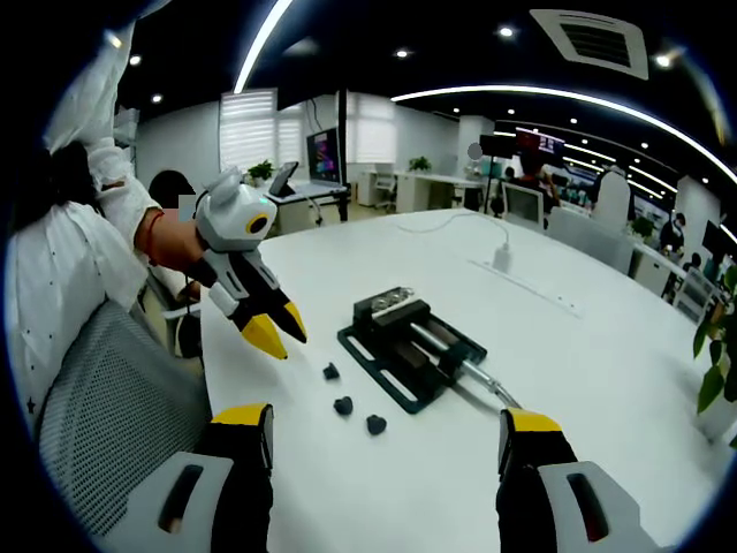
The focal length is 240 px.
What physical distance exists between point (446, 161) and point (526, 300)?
6.39 meters

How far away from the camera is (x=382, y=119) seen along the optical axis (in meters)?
4.25

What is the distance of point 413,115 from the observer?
4563 millimetres

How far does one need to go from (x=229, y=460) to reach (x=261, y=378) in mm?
188

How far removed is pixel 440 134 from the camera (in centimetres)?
515.1

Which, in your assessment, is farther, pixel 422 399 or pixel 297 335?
pixel 297 335

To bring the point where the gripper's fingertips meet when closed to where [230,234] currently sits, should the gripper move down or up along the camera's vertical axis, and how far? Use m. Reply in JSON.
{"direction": "up", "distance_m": 0.119}

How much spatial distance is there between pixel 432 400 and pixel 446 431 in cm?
3.8

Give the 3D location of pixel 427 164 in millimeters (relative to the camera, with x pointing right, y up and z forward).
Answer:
(850, 2288, 3856)

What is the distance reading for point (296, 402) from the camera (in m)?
0.23

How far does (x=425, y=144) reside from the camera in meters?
5.05

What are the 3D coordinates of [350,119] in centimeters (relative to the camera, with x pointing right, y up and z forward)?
(-58.0, 344.8, 393.6)

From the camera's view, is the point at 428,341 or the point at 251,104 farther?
the point at 251,104

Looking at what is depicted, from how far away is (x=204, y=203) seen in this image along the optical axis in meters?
0.19

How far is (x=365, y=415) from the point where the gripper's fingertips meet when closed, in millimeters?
113

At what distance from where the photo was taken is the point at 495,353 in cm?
29.6

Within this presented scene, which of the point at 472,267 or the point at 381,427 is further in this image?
the point at 472,267

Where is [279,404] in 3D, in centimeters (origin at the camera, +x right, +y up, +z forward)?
(-10.5, -11.6, 22.0)

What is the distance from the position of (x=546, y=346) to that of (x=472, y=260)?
1.007 feet

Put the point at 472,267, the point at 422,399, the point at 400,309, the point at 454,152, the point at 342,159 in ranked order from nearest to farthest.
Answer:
the point at 422,399 → the point at 400,309 → the point at 472,267 → the point at 342,159 → the point at 454,152

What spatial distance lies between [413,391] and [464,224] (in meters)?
0.81

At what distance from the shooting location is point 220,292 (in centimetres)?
19.5

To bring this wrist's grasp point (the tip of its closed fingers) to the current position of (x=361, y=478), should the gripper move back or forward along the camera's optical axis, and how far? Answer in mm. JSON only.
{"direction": "forward", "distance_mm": 36}

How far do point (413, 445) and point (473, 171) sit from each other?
14.566 ft

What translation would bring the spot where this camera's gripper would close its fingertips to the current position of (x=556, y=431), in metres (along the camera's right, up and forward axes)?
(0.096, -0.016, -0.031)

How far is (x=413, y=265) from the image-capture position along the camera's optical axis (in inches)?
20.63

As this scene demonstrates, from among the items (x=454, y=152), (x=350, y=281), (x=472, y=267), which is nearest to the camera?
(x=350, y=281)
